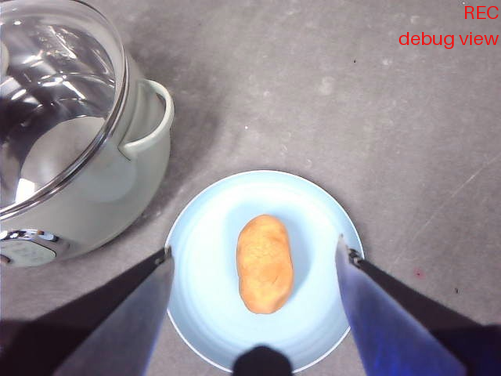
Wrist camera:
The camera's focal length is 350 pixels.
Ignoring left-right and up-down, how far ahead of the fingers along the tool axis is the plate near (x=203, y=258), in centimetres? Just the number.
20.1

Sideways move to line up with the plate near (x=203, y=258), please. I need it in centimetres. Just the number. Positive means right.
-5.4

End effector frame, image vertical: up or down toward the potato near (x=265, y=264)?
down

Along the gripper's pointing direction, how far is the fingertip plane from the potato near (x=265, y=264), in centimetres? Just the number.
14.9

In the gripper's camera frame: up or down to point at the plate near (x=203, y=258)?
down

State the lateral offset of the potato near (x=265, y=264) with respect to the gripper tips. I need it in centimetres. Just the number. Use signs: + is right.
0.8

